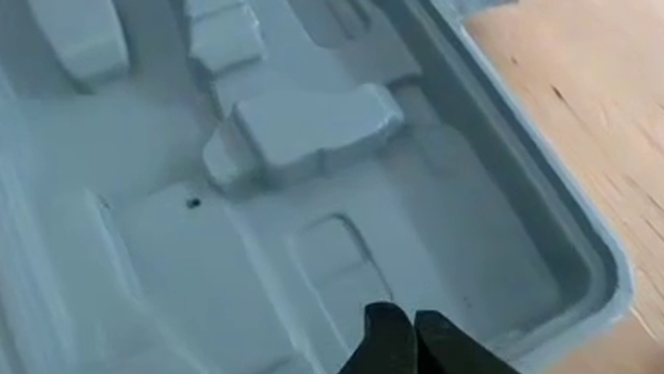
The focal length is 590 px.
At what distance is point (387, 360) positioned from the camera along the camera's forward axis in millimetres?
80

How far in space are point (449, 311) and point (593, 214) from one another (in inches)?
1.59

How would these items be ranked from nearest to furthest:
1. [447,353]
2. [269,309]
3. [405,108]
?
1. [447,353]
2. [269,309]
3. [405,108]

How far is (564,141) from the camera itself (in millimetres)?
174

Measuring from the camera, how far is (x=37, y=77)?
0.166m

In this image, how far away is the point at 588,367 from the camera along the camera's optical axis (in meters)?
0.142

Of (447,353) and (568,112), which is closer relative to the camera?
(447,353)

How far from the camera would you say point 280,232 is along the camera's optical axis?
0.148 metres

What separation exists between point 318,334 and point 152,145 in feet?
0.217

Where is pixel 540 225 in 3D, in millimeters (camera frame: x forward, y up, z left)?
(141, -9, -51)

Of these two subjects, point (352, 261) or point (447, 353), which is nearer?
point (447, 353)

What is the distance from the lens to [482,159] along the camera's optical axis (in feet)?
0.507

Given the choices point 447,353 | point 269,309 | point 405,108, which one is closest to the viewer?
point 447,353

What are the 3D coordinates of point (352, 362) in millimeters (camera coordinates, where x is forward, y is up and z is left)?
(80, -24, -3)

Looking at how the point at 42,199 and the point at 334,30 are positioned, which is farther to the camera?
the point at 334,30

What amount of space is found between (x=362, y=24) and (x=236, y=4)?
0.119ft

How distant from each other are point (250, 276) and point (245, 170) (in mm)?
26

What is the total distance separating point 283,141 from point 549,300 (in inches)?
2.95

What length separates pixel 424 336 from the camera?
0.293 ft

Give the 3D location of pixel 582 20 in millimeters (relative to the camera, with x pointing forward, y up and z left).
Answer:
(197, 55, -83)

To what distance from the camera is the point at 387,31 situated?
17.2cm

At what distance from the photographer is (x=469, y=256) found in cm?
14.6
